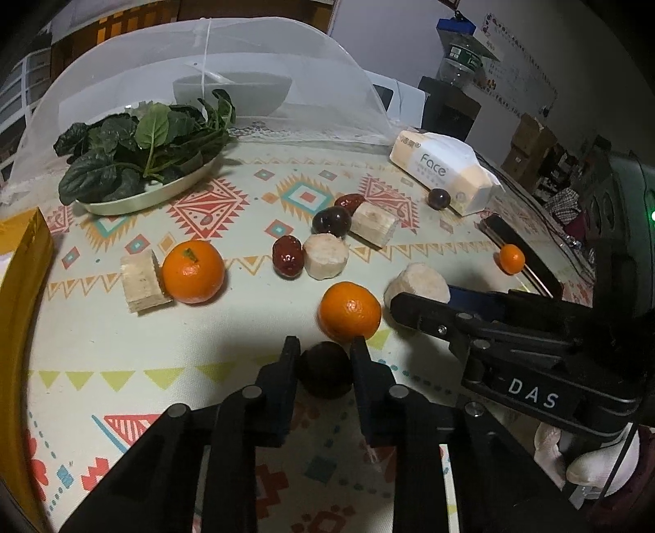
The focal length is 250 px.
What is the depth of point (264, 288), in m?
0.156
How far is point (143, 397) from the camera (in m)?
0.094
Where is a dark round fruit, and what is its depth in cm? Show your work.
Position in the image: (335, 221)
Edge pixels: (314, 217), (351, 224)
Apparent size = √((351 − 314)² + (224 − 217)²) = 38 px
Actual size ≈ 2.8 cm
Distance = focal length × actual size / apparent size = 250 × 2.8 / 38 = 18.4 cm
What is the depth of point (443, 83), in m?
1.036
